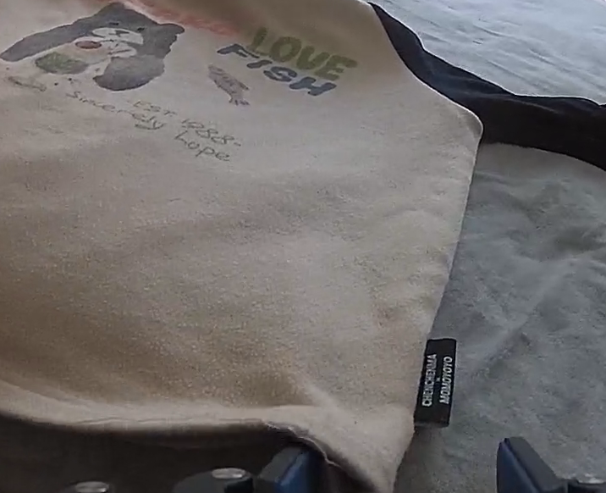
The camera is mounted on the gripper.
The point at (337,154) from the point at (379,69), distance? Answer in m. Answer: 0.121 m
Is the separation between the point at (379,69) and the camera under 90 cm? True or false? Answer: True
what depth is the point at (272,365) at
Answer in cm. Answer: 18.9 cm
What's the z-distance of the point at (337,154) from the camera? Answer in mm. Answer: 312 mm
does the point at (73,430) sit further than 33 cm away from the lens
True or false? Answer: False
